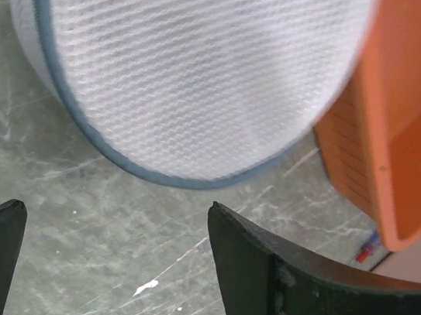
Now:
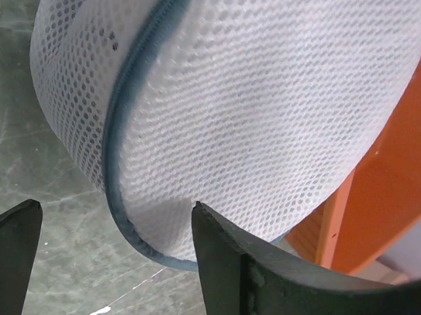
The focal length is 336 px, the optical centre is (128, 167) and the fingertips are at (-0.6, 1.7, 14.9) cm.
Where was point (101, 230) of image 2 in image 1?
[128, 196]
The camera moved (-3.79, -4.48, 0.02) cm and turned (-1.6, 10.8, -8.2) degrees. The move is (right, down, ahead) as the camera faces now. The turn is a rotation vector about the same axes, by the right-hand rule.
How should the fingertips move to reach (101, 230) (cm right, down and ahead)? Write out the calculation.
Match in image 1: (128, 196)
Lens distortion: small
With the camera's turn undone = (128, 196) rotated by (1.6, -10.8, 8.2) degrees = (61, 182)
Shift in y = 182 - 230 = -48 px
Pixels from centre = 182 - 167 = 15 px
Depth = (focal length × move down - pixels from centre × move ahead) / shift = (336 × (-4.48) - 15 × 0.02) / (-48) = (-1505.28 - 0.3) / (-48) = -1505.58 / (-48) = 31.4 cm
Right of the camera = (x - centre x) × depth / focal length = (101 - 128) × 31.4 / 336 = -2.5 cm
Down from the camera = (y - centre y) × depth / focal length = (230 - 167) × 31.4 / 336 = 5.9 cm
Offset = (right, down, depth) - fingertips = (-2.5, 5.9, 31.4) - (-0.6, 1.7, 14.9) = (-1.9, 4.2, 16.5) cm
If I closed now, would that point be between the fingertips? no
